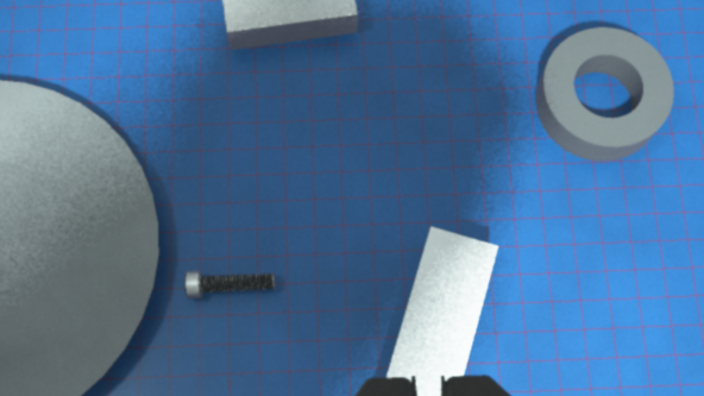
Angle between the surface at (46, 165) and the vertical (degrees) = 64
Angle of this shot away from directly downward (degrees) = 18
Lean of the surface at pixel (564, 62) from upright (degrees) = 90
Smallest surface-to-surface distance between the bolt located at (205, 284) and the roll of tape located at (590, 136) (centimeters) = 14.5
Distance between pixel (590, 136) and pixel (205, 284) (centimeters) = 18.5
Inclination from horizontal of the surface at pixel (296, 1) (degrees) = 0
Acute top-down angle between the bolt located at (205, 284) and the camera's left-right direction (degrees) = 3
